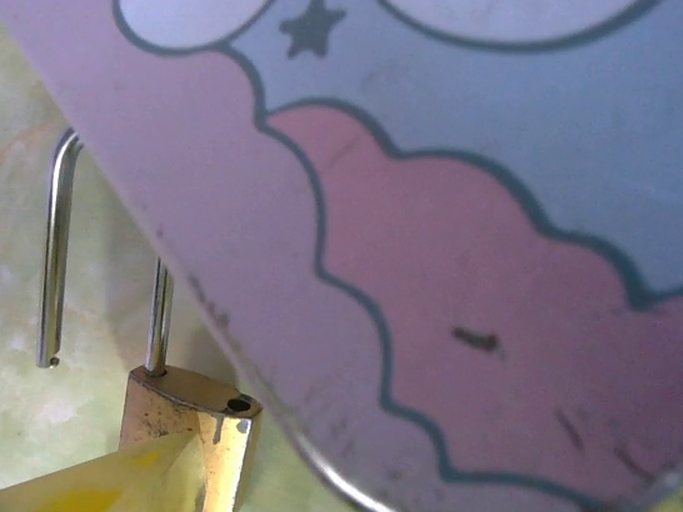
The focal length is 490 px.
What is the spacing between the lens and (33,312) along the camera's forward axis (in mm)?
146

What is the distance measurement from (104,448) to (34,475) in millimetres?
26

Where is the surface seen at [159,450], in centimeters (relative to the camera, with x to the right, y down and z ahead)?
(-3.1, 3.3, 8.0)

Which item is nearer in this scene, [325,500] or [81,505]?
[81,505]

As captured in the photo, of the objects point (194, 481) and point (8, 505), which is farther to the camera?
point (194, 481)

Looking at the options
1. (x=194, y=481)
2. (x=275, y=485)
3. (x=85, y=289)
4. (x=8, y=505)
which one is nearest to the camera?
(x=8, y=505)

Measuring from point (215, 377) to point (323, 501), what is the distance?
0.039 metres

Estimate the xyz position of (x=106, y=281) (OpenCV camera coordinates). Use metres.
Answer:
(-0.068, 0.007, 0.139)

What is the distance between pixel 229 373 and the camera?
118mm

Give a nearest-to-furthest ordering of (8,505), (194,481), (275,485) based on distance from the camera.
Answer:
(8,505), (194,481), (275,485)

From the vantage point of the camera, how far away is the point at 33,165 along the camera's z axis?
16.3 centimetres

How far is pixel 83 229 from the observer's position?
147 millimetres

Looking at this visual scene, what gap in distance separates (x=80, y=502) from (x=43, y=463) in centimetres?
8.0

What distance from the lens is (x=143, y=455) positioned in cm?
7.9

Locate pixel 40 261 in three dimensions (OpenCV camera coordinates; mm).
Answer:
(-96, 2, 150)

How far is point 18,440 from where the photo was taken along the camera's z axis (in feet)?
0.445

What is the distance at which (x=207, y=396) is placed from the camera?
0.337ft

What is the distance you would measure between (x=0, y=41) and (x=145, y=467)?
195mm

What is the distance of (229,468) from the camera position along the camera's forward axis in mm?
99

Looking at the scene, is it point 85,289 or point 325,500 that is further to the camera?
point 85,289

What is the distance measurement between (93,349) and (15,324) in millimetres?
35

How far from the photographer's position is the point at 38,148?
6.47 inches
